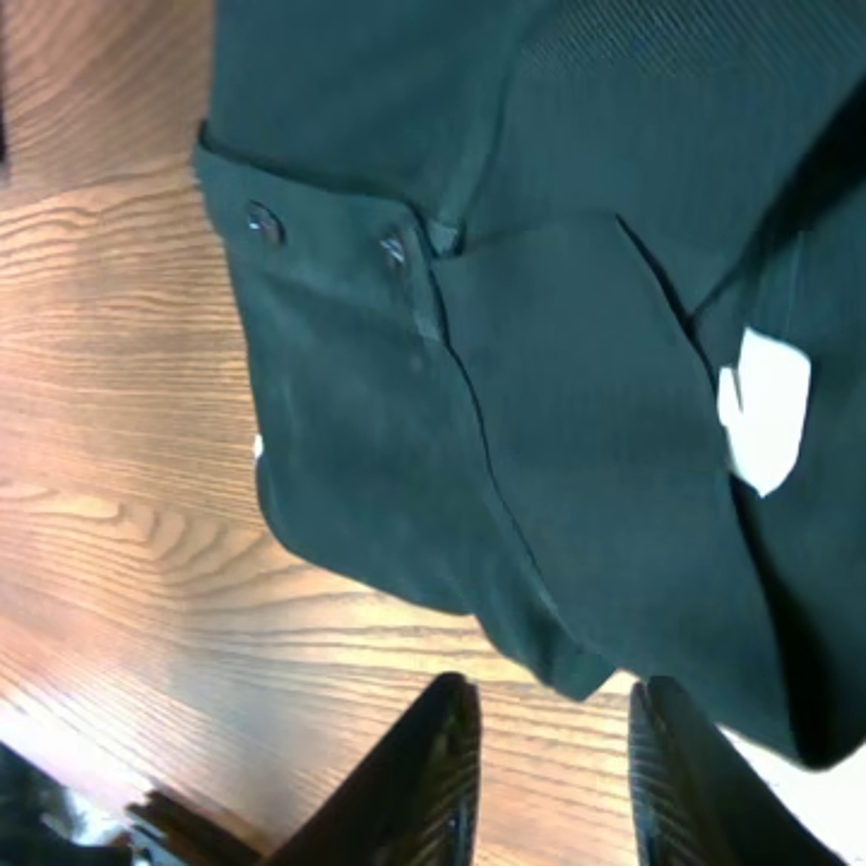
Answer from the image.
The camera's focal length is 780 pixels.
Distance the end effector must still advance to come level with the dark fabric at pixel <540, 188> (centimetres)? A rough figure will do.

11 cm

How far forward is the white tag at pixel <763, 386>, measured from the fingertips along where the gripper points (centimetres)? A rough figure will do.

8 cm

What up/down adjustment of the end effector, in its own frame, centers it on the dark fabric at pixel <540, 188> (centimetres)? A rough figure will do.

Up 5 cm

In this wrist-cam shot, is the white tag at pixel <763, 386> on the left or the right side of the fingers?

Right

